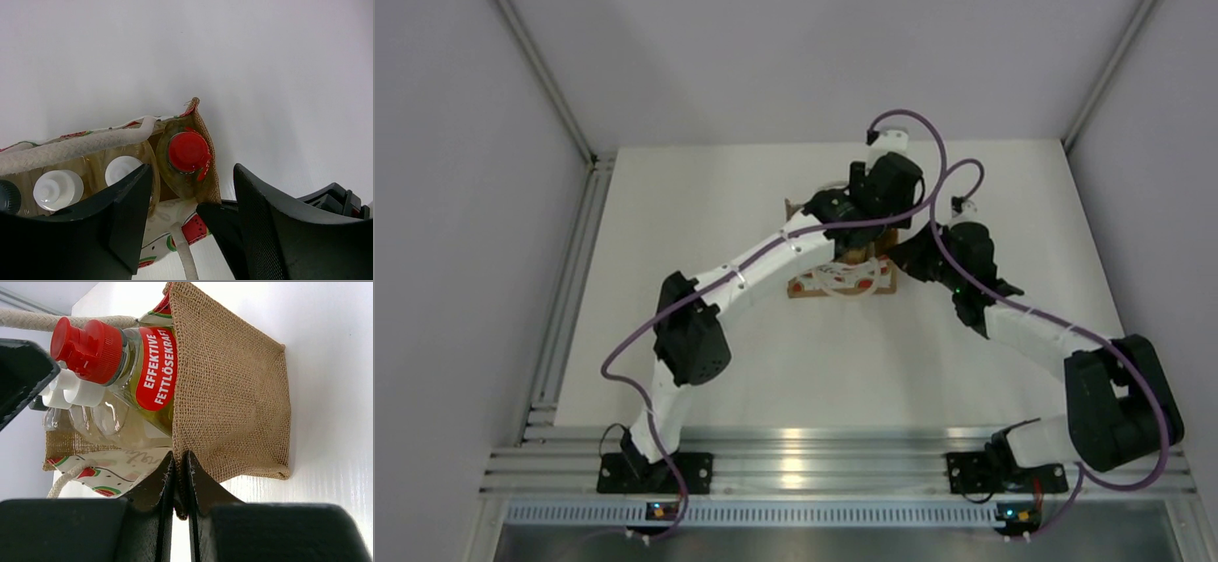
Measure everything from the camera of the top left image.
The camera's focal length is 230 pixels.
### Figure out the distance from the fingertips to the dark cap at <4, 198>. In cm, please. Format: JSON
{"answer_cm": 14.3}

